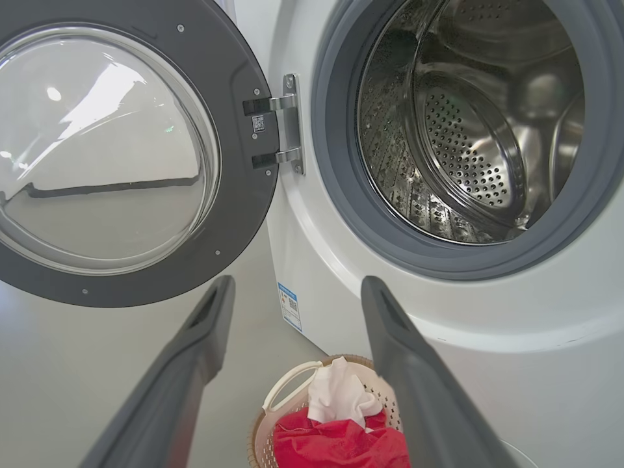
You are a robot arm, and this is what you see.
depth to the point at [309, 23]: 15 inches
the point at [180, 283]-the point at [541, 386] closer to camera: the point at [541, 386]
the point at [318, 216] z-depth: 20 inches
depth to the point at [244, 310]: 31 inches
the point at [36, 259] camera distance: 13 inches
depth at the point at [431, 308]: 16 inches
